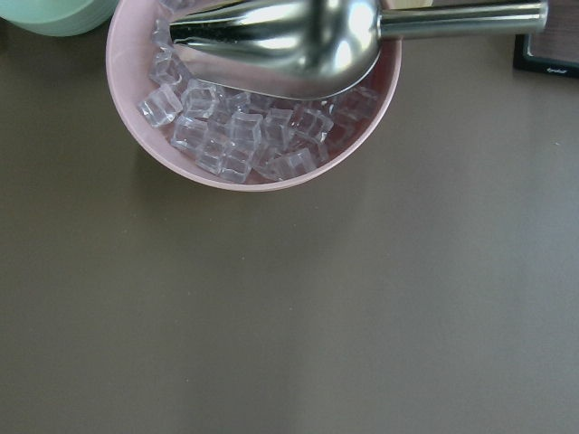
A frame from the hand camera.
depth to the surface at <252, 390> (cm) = 34.0
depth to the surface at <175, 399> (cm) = 34.2
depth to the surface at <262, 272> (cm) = 35.6
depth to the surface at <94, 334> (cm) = 35.5
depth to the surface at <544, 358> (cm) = 33.3
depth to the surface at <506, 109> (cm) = 36.8
